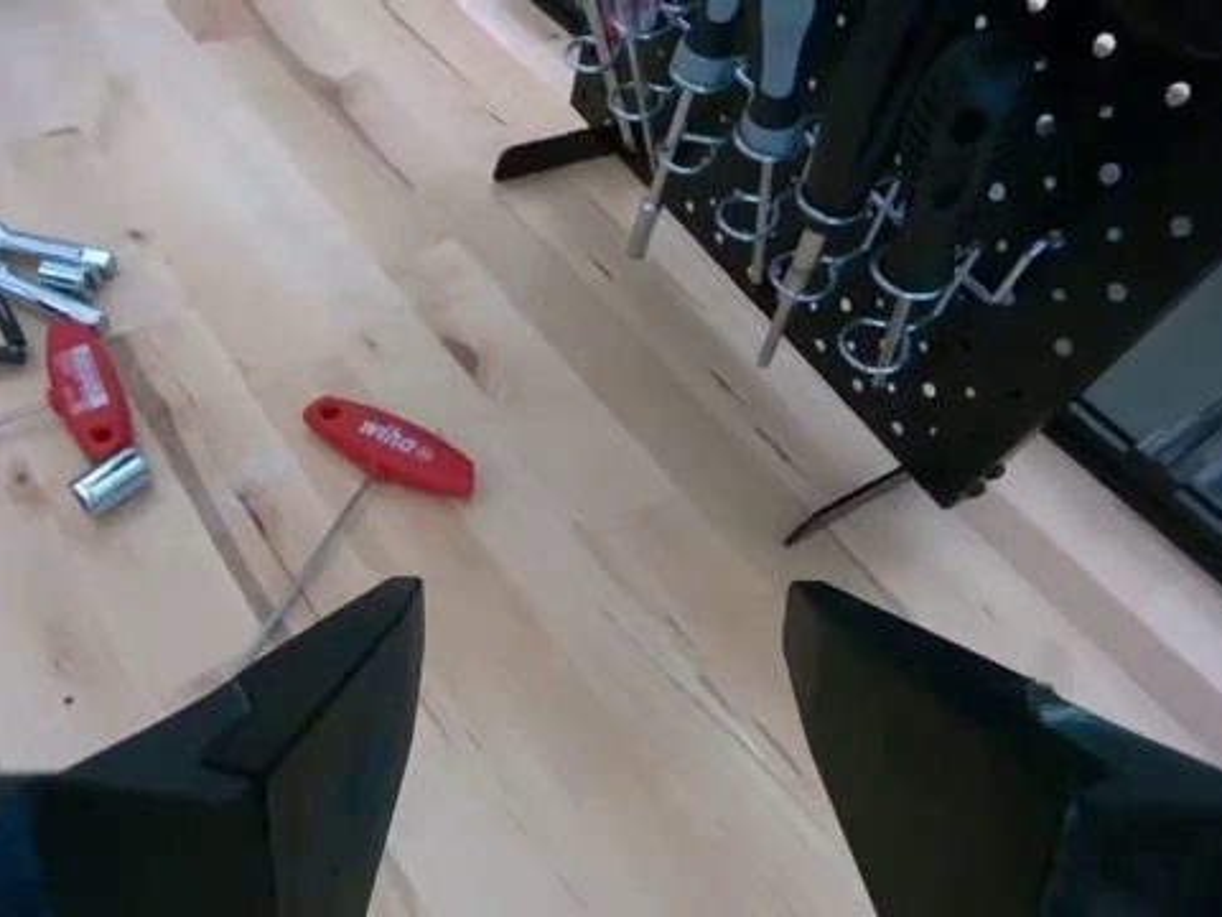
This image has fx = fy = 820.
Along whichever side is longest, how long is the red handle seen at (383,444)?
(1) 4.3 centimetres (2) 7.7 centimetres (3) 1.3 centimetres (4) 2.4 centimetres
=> (2) 7.7 centimetres
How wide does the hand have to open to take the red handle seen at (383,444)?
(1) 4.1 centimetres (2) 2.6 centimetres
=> (2) 2.6 centimetres
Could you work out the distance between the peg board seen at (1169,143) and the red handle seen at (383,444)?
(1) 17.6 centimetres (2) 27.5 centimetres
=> (2) 27.5 centimetres
